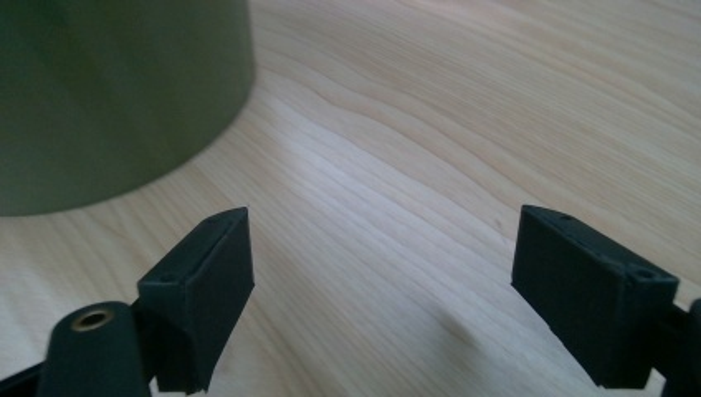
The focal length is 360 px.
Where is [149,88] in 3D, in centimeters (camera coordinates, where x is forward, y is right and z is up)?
(12.5, -7.0, 3.8)

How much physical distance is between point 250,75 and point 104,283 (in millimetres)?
114

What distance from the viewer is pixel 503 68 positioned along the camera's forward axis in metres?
0.20

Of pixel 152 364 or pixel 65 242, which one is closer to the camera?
pixel 152 364

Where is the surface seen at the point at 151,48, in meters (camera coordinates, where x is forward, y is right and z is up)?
(0.117, -0.065, 0.049)

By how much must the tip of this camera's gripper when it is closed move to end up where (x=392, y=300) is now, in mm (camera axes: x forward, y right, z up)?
(12, 6, -29)

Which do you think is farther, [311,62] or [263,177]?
[311,62]

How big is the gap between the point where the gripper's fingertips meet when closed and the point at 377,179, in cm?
4.5

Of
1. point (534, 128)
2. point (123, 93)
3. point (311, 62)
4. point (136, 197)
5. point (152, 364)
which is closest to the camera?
point (152, 364)

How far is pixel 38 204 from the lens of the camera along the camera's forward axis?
13.6 cm

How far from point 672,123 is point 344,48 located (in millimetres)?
174

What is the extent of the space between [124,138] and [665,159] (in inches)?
9.04

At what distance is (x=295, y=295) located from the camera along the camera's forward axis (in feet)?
0.41

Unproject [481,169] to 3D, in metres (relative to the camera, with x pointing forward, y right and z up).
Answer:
(0.159, 0.058, 0.013)

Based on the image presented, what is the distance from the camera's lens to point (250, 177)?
0.15m

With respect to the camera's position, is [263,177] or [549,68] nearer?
[263,177]

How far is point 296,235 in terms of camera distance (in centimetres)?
13.8

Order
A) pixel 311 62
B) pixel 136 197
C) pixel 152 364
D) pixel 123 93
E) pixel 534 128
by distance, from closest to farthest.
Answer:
pixel 152 364 < pixel 123 93 < pixel 136 197 < pixel 534 128 < pixel 311 62

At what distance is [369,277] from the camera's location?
0.13 metres

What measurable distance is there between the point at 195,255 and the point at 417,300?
81mm

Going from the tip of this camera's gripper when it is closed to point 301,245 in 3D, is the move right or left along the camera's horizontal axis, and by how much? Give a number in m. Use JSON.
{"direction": "left", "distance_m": 0.027}

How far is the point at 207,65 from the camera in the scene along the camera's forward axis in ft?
0.46

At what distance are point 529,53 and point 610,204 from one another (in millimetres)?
106

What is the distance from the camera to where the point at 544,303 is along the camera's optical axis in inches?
3.25

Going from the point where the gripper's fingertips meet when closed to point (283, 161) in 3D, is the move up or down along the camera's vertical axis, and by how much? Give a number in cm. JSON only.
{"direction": "up", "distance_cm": 2.3}

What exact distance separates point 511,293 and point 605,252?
0.06m

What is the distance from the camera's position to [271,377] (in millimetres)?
110
